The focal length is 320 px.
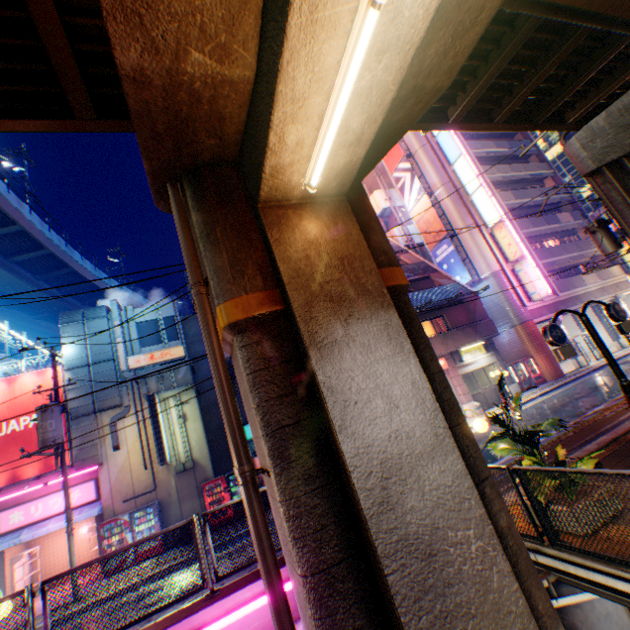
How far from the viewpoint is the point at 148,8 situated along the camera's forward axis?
2846mm

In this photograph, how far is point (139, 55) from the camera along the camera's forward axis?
10.3 feet

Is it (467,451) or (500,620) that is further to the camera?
(467,451)

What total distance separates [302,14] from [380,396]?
4032 millimetres

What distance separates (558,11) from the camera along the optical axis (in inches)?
224

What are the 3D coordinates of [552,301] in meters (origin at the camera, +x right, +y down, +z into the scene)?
(19.14, -1.07, 25.58)

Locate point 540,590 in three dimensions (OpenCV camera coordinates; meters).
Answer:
(2.94, 3.60, 4.14)

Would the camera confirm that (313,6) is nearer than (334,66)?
Yes

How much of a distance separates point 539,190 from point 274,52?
122ft

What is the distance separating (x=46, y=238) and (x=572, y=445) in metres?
38.2

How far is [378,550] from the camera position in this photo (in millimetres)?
3435

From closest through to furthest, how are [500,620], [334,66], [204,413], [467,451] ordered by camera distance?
[334,66], [500,620], [467,451], [204,413]

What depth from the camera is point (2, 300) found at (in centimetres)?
3278

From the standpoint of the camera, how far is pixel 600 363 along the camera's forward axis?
22.8 m

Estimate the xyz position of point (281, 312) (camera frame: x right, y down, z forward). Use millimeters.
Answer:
(-481, -34, 4586)

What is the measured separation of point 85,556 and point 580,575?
20.8 meters

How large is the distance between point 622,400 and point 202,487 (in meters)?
18.7

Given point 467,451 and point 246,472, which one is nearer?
point 246,472

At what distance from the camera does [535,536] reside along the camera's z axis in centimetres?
509

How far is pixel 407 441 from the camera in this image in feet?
13.1

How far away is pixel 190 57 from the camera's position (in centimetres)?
330

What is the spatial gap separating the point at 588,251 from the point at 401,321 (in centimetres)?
3479

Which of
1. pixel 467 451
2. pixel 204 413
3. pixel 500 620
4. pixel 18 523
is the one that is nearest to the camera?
pixel 500 620
